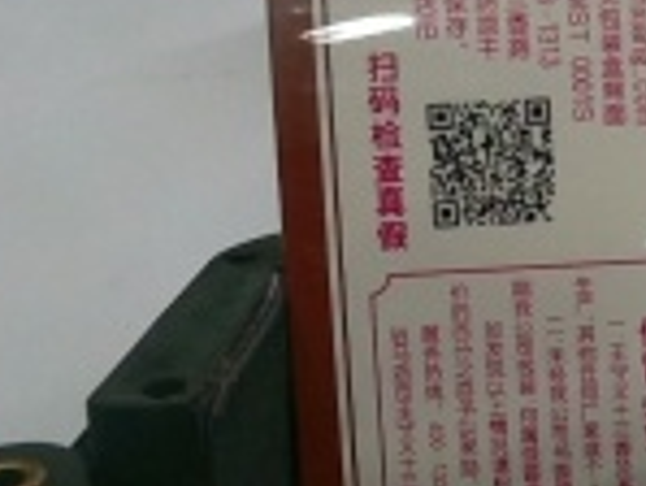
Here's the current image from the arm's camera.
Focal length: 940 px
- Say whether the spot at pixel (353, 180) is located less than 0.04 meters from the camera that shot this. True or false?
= False
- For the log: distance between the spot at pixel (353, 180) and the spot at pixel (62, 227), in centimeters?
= 21.6
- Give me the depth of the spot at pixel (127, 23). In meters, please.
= 0.356
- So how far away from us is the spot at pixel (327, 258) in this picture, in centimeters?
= 7.9
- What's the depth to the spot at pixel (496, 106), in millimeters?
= 75
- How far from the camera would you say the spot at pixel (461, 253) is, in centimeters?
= 7.6
